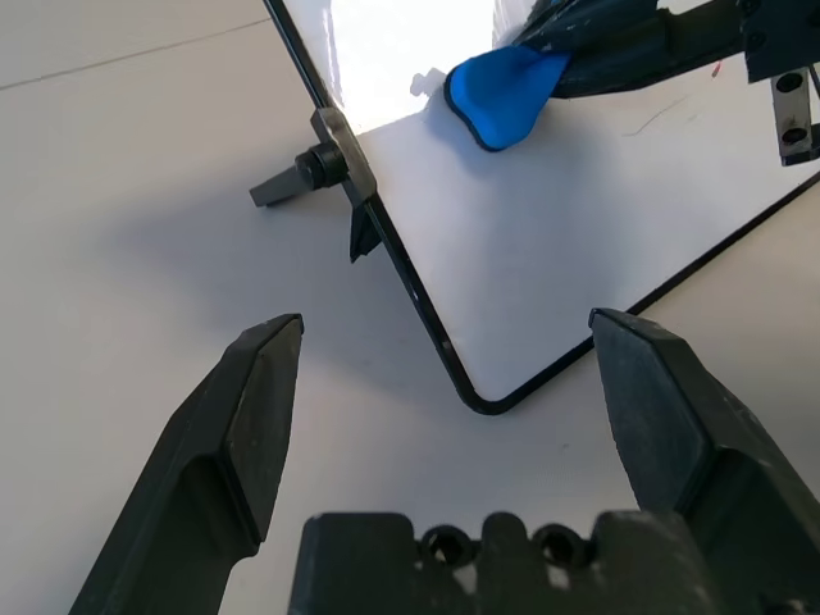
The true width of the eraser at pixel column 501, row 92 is 18 millimetres.
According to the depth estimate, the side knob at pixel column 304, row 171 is 85 millimetres from the camera.
